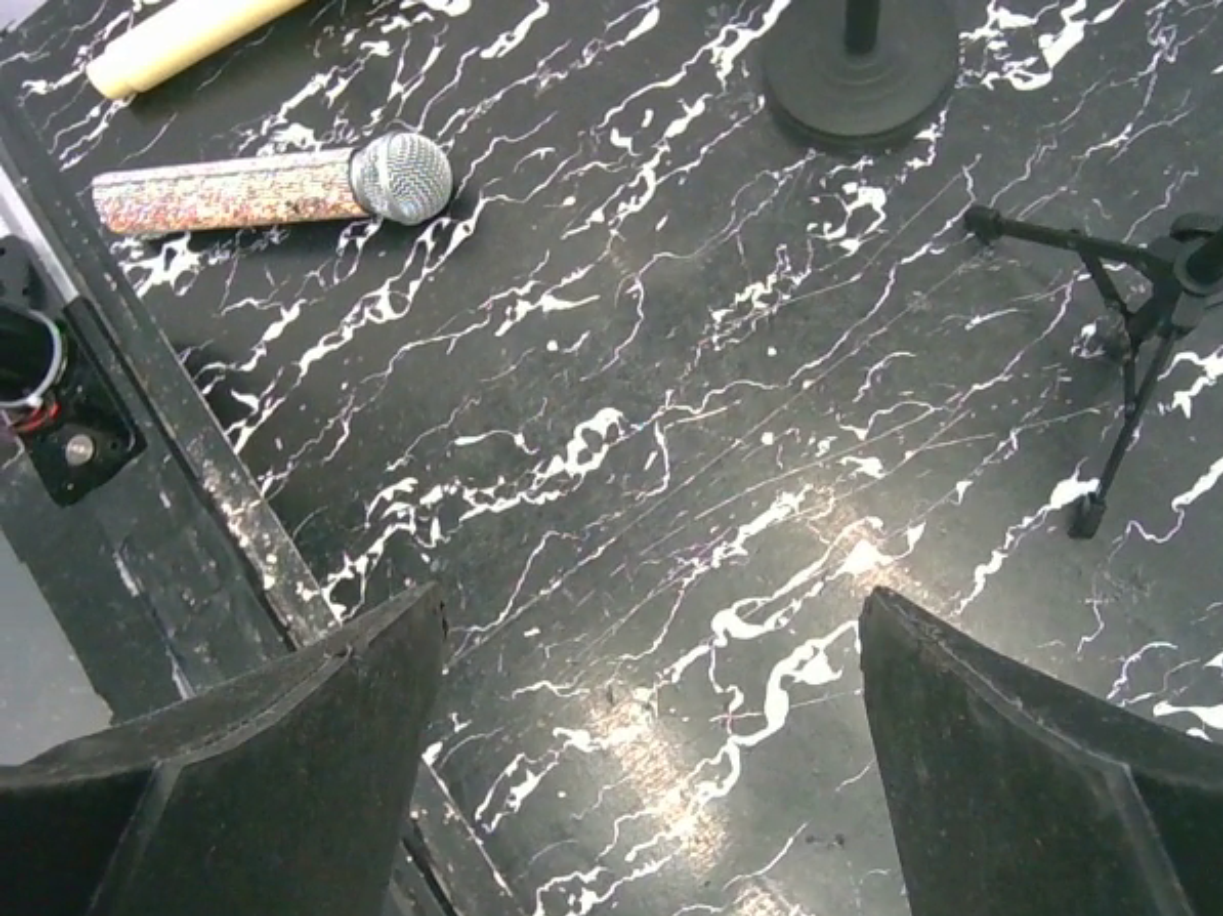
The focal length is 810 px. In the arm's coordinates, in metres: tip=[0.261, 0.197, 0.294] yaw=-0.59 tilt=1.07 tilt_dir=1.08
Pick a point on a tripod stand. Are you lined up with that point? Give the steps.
Tripod stand: at (1195, 265)
Spot straight below the gripper: (753, 644)
Gap right in the picture ~ 0.188 m
Gap up in the picture ~ 0.147 m
Picture right, in the arm's axes = (cos(yaw), sin(yaw)) = (cos(-0.59), sin(-0.59)) = (0.831, -0.556)
Picture up, in the arm's axes = (-sin(yaw), cos(yaw)) = (0.556, 0.831)
Move = gap right * picture right + gap up * picture up = 0.188 * (0.831, -0.556) + 0.147 * (0.556, 0.831) = (0.238, 0.018) m
Goal = tip + move = (0.261, 0.197) + (0.238, 0.018) = (0.499, 0.215) m
Distance to move = sqrt(0.238**2 + 0.018**2) = 0.239 m
Lined up (within 0.02 m)? 0.239 >= 0.02, so no
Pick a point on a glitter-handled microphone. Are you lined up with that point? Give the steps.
Glitter-handled microphone: at (394, 179)
Spot straight below the gripper: (753, 644)
Gap right in the picture ~ -0.190 m
Gap up in the picture ~ 0.258 m
Picture right, in the arm's axes = (cos(yaw), sin(yaw)) = (cos(-0.59), sin(-0.59)) = (0.831, -0.556)
Picture up, in the arm's axes = (-sin(yaw), cos(yaw)) = (0.556, 0.831)
Move = gap right * picture right + gap up * picture up = -0.190 * (0.831, -0.556) + 0.258 * (0.556, 0.831) = (-0.014, 0.320) m
Goal = tip + move = (0.261, 0.197) + (-0.014, 0.320) = (0.247, 0.517) m
Distance to move = sqrt((-0.014)**2 + 0.320**2) = 0.320 m
Lined up (within 0.02 m)? 0.320 >= 0.02, so no
